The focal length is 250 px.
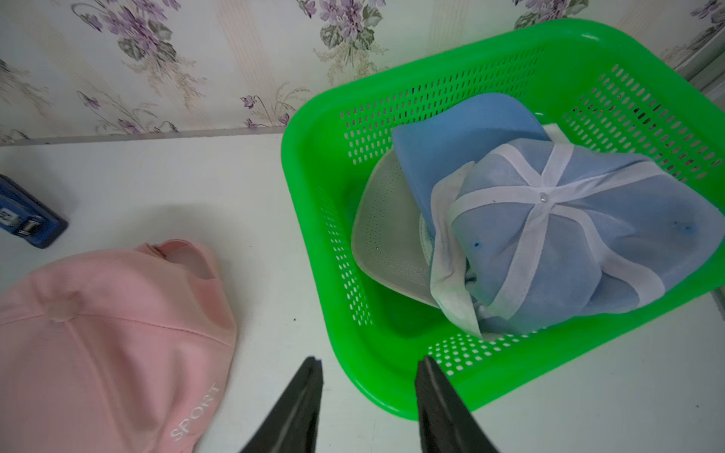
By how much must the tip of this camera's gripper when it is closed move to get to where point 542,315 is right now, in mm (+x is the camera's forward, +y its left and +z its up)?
(69, -114, -4)

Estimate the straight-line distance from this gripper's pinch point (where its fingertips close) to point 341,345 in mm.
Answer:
77

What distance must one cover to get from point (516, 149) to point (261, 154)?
30.0 centimetres

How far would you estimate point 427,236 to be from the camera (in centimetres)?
26.1

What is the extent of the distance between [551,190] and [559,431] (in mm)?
197

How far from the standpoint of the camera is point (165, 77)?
32.5 cm

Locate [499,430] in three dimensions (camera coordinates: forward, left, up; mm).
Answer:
(224, -118, -169)

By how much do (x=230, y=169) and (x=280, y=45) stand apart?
6.16 inches

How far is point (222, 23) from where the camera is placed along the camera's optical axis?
27.6cm

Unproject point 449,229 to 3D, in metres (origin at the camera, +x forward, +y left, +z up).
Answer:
(0.215, -0.071, -0.003)

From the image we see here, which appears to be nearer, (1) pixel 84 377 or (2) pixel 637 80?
(1) pixel 84 377

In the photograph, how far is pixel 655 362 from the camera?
23.9 cm

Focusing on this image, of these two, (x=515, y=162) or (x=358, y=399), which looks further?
(x=358, y=399)

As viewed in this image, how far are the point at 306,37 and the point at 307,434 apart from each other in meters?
0.34

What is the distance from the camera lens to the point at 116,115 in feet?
1.21

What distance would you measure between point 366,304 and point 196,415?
0.17 metres

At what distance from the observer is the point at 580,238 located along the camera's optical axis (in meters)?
0.17

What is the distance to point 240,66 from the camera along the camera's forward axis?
31.3 cm

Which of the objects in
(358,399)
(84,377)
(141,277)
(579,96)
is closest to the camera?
(84,377)

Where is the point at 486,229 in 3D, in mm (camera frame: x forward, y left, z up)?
(176, -85, -3)

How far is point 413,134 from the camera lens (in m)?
0.28

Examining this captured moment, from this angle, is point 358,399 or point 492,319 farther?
point 358,399

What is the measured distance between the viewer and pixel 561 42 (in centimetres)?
27.3

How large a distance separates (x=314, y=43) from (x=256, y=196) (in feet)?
0.60

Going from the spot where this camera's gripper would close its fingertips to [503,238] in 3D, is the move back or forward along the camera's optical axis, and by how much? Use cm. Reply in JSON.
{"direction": "forward", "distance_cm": 7.5}

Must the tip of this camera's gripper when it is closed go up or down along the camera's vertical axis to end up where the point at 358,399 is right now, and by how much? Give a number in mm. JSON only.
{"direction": "down", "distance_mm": 101}

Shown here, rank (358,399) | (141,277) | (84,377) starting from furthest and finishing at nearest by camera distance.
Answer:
(358,399), (141,277), (84,377)
